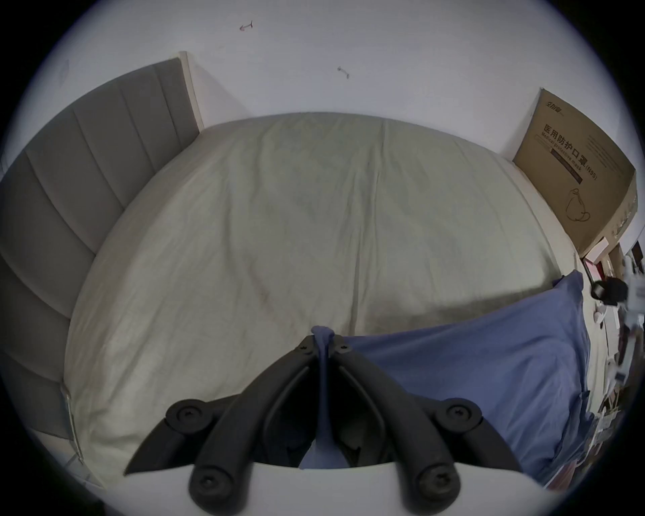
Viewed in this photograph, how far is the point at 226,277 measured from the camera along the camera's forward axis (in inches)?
8.10

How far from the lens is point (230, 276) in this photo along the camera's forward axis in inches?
8.12

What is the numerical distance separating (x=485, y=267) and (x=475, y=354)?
0.14 m

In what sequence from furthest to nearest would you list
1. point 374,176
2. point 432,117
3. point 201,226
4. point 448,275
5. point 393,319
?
point 432,117, point 374,176, point 201,226, point 448,275, point 393,319

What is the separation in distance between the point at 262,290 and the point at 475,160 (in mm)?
693

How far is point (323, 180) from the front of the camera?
30.6cm

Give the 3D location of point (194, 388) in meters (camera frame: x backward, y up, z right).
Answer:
(-0.136, -0.132, -0.131)

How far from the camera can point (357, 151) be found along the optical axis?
372 mm

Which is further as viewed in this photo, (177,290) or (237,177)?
(237,177)

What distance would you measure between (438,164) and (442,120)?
1.384ft

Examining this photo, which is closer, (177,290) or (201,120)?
(177,290)

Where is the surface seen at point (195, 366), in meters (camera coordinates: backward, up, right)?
(-0.149, -0.111, -0.132)

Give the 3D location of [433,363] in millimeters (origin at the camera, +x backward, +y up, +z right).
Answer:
(-147, -102, 108)

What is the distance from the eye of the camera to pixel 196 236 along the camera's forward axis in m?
0.24

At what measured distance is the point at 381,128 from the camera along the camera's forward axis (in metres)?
0.47

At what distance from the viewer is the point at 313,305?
19.0 cm

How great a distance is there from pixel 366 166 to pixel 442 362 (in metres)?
0.34

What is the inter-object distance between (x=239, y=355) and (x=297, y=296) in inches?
3.38

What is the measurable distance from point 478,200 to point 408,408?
0.43 metres

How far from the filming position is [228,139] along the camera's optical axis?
447 millimetres

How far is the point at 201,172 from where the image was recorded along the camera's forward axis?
0.34m

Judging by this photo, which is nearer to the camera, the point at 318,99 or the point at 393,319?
the point at 393,319

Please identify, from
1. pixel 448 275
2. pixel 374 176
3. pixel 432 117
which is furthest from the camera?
pixel 432 117
